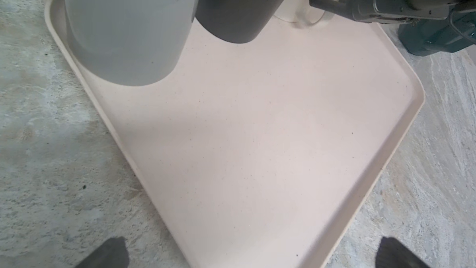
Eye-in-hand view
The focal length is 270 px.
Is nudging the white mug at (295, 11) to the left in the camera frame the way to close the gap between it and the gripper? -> Yes.
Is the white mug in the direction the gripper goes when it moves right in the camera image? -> Yes.
